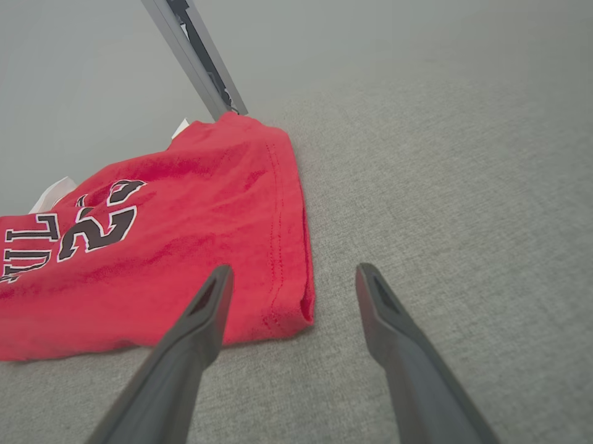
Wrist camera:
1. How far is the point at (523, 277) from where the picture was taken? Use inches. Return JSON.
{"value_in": 4.5}
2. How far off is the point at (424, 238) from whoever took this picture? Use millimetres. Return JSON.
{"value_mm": 139}
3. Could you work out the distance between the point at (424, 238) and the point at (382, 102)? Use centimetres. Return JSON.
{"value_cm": 14.4}
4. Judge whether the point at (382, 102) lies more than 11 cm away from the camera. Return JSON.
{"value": true}
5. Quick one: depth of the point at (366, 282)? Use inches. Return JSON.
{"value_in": 3.7}
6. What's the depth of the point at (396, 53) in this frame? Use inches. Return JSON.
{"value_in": 12.3}
